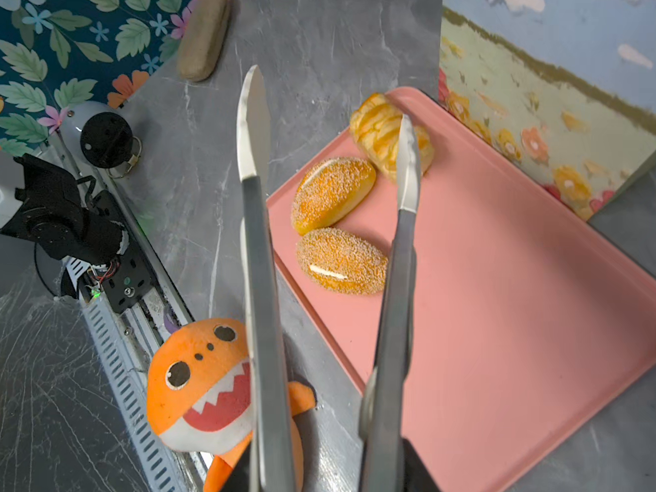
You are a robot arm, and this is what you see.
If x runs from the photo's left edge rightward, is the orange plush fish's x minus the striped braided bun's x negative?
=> yes
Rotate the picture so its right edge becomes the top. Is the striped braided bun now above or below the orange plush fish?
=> above
